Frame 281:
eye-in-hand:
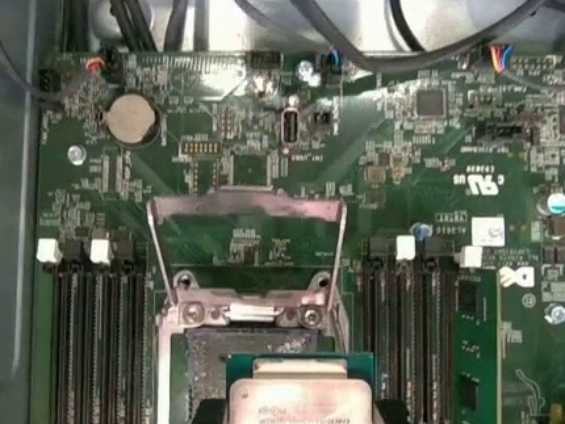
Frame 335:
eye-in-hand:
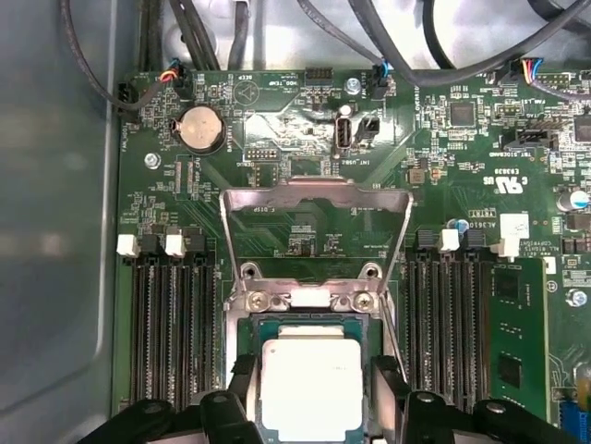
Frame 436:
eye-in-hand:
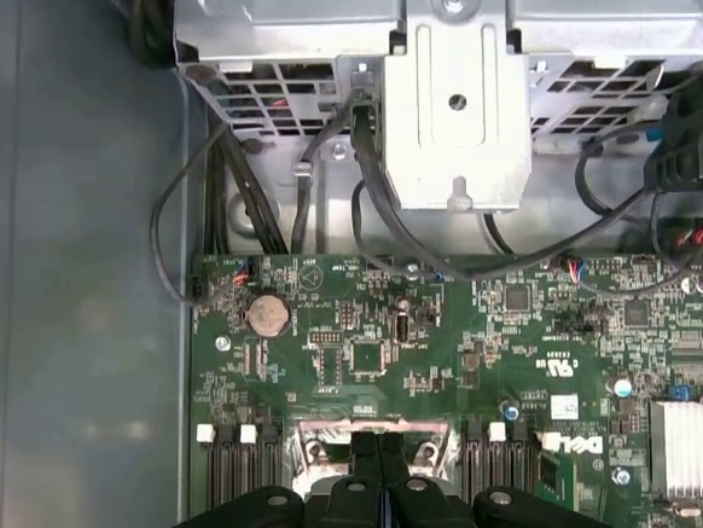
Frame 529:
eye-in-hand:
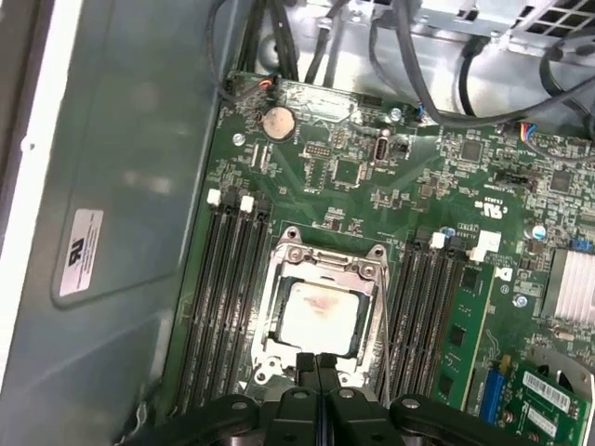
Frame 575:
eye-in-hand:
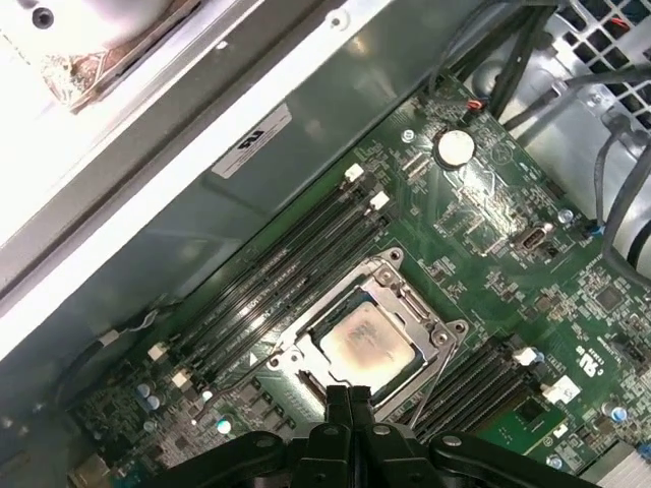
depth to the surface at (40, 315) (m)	0.090
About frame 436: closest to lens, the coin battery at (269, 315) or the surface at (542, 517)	surface at (542, 517)
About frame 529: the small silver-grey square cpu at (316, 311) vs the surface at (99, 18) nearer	surface at (99, 18)
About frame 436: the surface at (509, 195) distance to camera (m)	0.159
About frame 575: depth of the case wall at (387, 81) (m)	0.183
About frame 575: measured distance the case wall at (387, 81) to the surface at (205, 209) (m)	0.101
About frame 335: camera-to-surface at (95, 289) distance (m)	0.158
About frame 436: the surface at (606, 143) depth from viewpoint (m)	0.255
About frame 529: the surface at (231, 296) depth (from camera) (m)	0.235
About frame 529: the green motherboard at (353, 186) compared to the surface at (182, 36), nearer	surface at (182, 36)
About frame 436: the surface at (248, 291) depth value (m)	0.241
